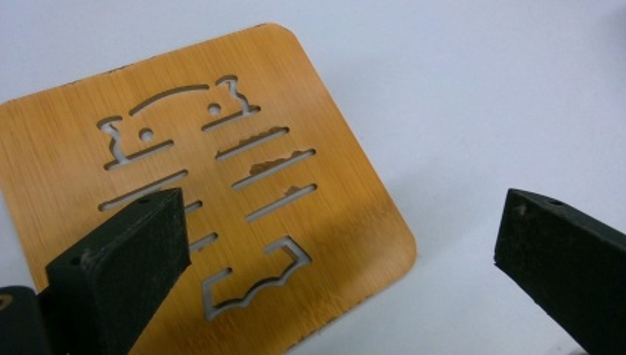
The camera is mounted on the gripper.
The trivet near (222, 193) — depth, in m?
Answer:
0.137 metres from the camera.
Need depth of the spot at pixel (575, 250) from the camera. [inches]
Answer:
It's 2.7 inches away.
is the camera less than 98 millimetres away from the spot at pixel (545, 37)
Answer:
No
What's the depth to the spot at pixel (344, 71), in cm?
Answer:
17.2 centimetres or so.
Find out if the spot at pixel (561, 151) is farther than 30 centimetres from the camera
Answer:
No
